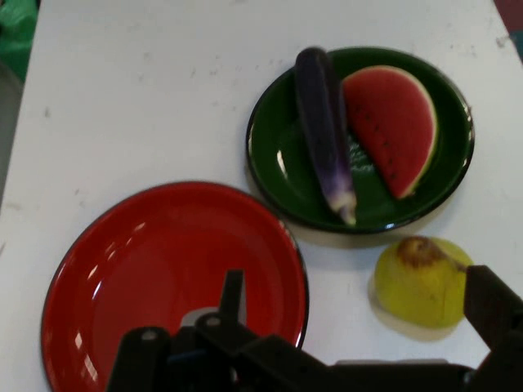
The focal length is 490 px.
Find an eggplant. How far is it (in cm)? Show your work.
Pixel: (323, 122)
Endpoints: (305, 142), (347, 133)
Size in pixels = sqrt((347 - 305)^2 + (142 - 133)^2) = 43 px
Physical size ≈ 4.2 cm
Distance = focal length * physical size / size in pixels = 490 * 4.2 / 43 = 47.9 cm
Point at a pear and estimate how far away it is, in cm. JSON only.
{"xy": [421, 281], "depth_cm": 37.1}
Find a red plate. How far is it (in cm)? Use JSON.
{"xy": [163, 269], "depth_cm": 49.1}
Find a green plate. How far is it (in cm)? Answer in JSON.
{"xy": [281, 155], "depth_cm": 53.1}
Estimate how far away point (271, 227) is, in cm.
46.4
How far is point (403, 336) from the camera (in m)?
0.427
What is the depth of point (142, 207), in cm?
50.1
